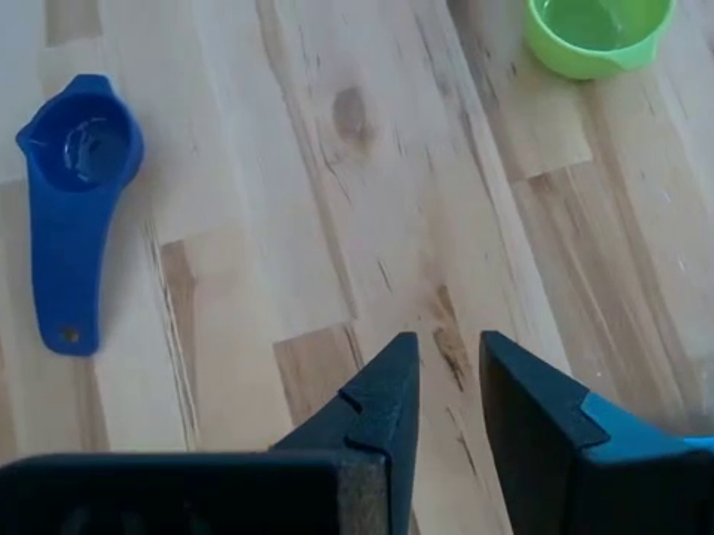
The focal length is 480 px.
point column 211, row 219 camera distance - 25 centimeters
range to point column 702, row 286 - 21 centimeters
estimated depth of point column 464, row 470 - 22 centimeters
camera range to point column 618, row 216 - 22 centimeters
